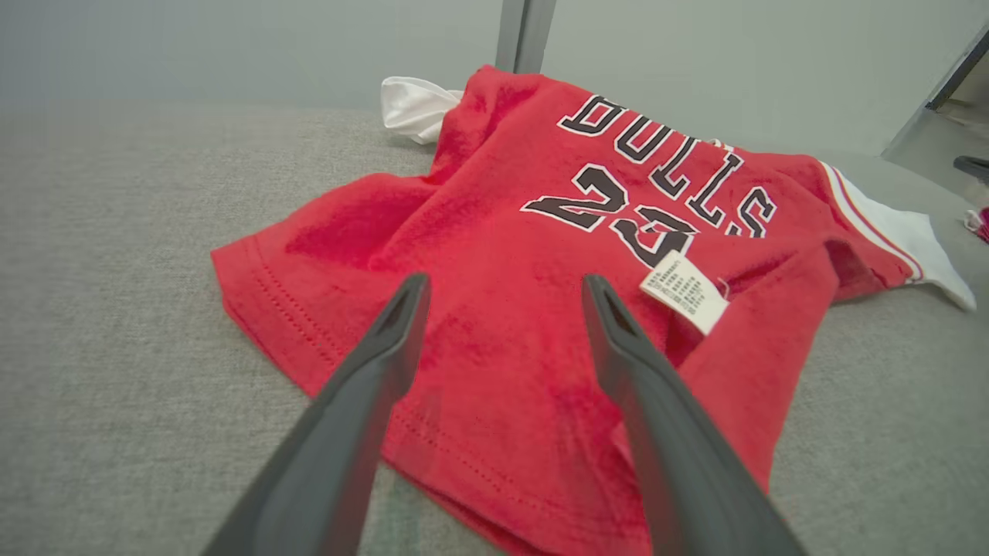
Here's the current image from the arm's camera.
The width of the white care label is 1.3 in.
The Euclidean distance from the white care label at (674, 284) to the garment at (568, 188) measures 4.0 in.
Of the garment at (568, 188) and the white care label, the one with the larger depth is the garment.
